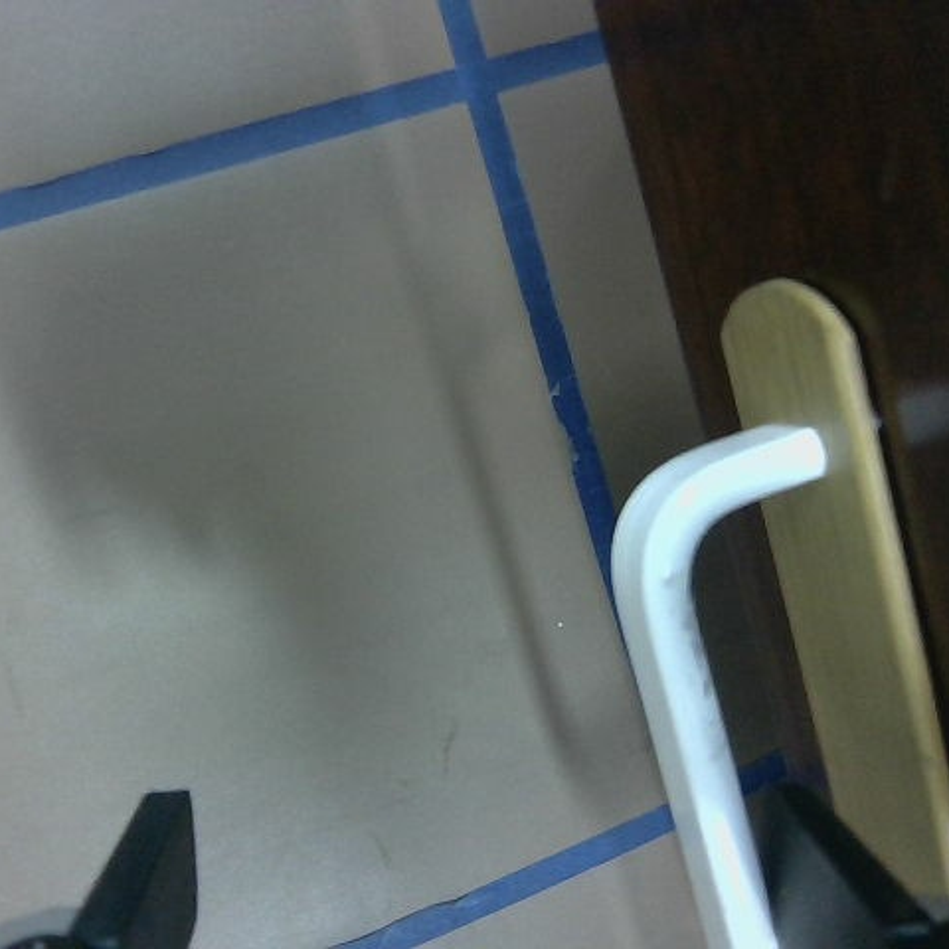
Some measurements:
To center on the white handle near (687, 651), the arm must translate right.
